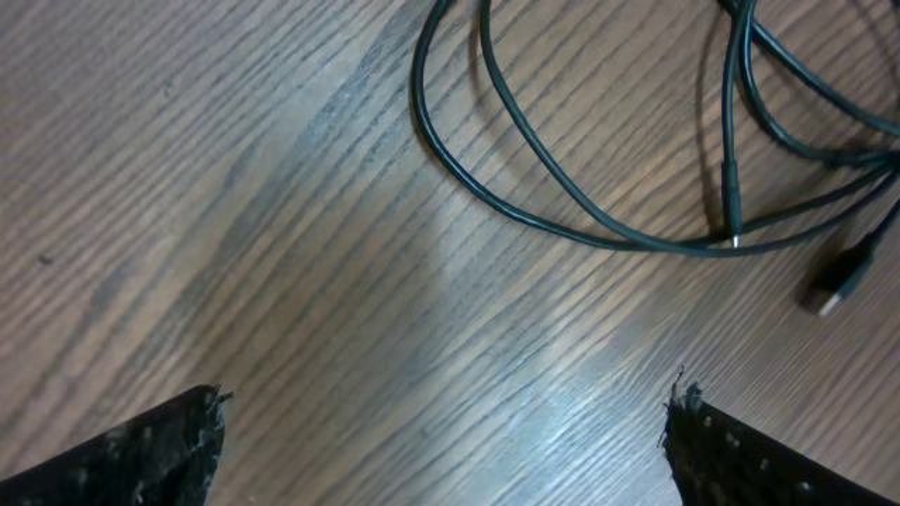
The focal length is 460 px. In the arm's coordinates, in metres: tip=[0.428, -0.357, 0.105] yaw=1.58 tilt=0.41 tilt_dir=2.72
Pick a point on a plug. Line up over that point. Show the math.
Plug: pixel (836, 281)
Going straight down, the gripper lands at: (406, 308)
Gap right in the image: about 0.214 m
Gap up in the image: about 0.010 m
Image right, in the arm's axes = (cos(yaw), sin(yaw)) = (cos(1.58), sin(1.58)) = (-0.009, 1.000)
Image up, in the arm's axes = (-sin(yaw), cos(yaw)) = (-1.000, -0.009)
Move = gap right * image right + gap up * image up = 0.214 * (-0.009, 1.000) + 0.010 * (-1.000, -0.009) = (-0.012, 0.214) m
Goal = tip + move = (0.428, -0.357) + (-0.012, 0.214) = (0.416, -0.143) m
Distance to move = sqrt((-0.012)^2 + 0.214^2) = 0.214 m
Lined up already (within 0.02 m)? 0.214 >= 0.02, so no
